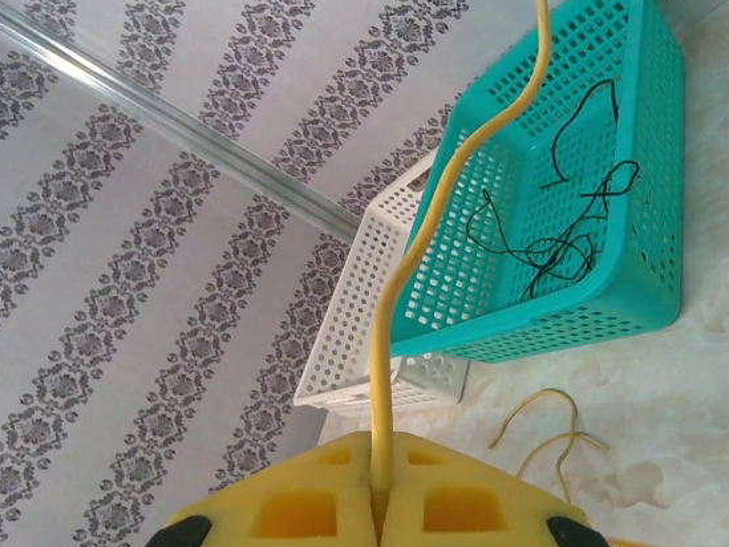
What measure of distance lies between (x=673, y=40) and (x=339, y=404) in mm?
492

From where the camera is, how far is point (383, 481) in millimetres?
73

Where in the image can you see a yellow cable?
[410, 256]

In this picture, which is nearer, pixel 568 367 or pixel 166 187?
pixel 568 367

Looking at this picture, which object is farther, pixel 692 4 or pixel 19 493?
pixel 19 493

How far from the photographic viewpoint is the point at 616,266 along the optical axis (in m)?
0.268

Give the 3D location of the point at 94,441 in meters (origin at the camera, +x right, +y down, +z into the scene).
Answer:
(-0.349, 0.217, 0.686)

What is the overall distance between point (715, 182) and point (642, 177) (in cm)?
8.3

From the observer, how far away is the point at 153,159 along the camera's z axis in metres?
0.823

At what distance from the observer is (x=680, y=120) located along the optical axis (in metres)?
0.411

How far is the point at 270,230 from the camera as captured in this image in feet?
2.918

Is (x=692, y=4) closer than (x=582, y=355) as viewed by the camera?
No

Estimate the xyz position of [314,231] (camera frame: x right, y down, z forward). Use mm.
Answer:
(-89, -74, 929)

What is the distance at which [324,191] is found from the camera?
2.974ft

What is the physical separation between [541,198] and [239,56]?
17.41 inches

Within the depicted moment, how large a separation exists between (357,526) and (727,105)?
0.463 m

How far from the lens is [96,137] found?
2.591ft

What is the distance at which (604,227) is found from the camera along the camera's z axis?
1.447 feet
